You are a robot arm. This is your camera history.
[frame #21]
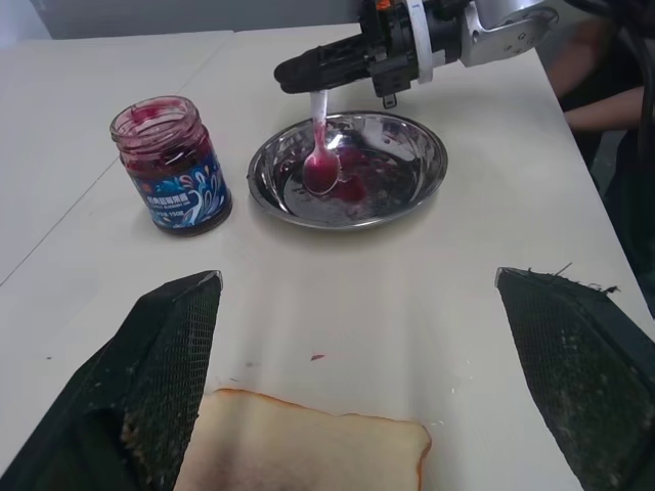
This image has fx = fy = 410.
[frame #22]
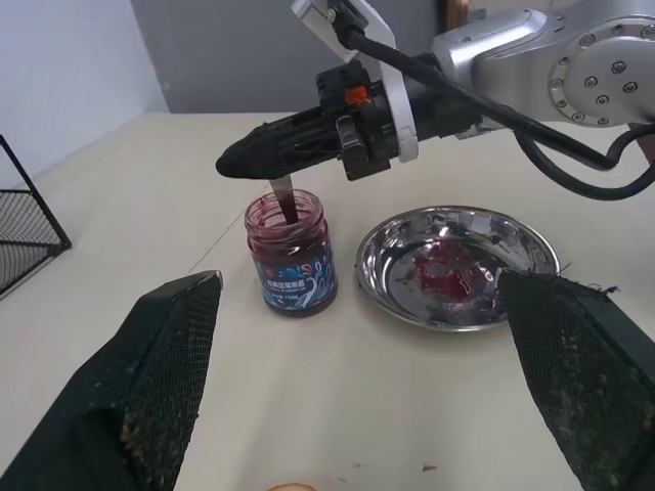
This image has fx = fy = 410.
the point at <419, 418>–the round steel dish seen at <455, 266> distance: 13 centimetres.
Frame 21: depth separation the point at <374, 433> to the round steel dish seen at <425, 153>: 12 centimetres.
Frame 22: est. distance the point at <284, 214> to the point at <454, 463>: 18 centimetres.
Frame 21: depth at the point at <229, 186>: 32 centimetres.
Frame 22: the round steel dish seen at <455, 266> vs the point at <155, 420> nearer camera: The point at <155, 420>.
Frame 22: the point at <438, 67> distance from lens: 22 centimetres.
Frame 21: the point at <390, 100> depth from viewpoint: 37 centimetres.
